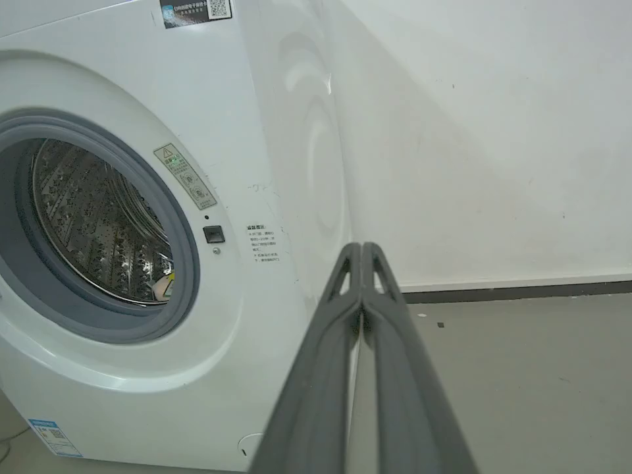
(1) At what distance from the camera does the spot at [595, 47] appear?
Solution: 62.3 cm.
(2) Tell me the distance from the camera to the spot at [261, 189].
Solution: 35.4 cm.
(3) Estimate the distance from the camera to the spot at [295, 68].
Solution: 45.1 cm.
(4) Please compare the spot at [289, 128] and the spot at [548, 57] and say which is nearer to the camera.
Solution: The spot at [289, 128].
